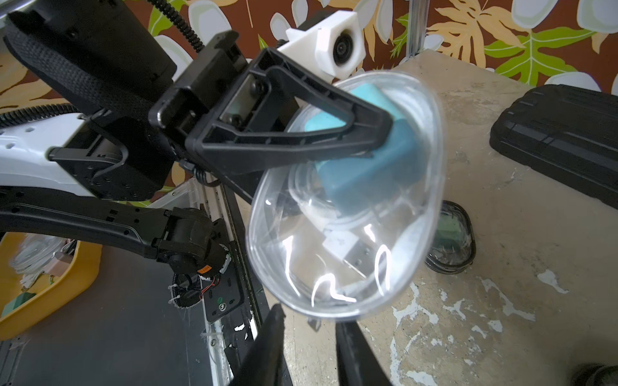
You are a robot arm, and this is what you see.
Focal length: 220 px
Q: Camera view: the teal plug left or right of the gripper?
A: Right
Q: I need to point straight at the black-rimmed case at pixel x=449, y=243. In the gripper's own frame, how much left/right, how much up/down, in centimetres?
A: 21.2 cm right; 12.3 cm down
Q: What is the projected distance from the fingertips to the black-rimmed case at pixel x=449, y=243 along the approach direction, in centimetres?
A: 19.9 cm
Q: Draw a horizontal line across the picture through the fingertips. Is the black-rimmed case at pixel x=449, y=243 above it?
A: Yes
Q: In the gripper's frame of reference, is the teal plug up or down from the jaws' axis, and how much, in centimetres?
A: 5.8 cm up
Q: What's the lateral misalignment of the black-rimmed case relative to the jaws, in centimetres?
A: 21.2 cm right
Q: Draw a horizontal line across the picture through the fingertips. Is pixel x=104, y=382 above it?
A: No
